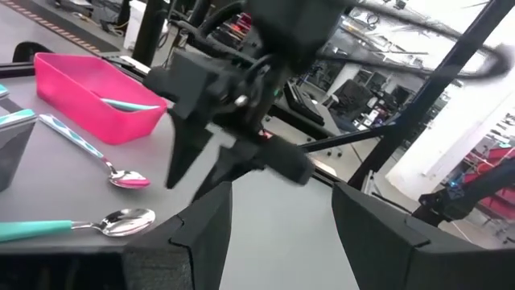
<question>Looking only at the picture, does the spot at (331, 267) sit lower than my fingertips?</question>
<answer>yes</answer>
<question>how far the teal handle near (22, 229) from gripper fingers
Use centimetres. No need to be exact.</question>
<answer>approximately 27 centimetres</answer>
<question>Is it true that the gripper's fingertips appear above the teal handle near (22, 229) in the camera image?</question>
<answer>yes</answer>
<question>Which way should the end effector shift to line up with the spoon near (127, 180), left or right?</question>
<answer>left</answer>
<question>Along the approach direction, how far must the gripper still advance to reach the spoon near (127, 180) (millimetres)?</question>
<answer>approximately 218 millimetres</answer>
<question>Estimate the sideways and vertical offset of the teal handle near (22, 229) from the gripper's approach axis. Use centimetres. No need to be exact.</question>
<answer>23 centimetres to the left, 10 centimetres down</answer>
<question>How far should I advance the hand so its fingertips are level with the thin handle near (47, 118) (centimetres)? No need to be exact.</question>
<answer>approximately 28 centimetres</answer>
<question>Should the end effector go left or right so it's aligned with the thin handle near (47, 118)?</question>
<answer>left</answer>
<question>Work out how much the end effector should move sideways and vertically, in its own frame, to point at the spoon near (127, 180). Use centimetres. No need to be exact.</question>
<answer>19 centimetres to the left, 11 centimetres down</answer>
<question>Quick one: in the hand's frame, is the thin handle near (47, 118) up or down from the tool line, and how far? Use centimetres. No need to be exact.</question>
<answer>3 centimetres down</answer>
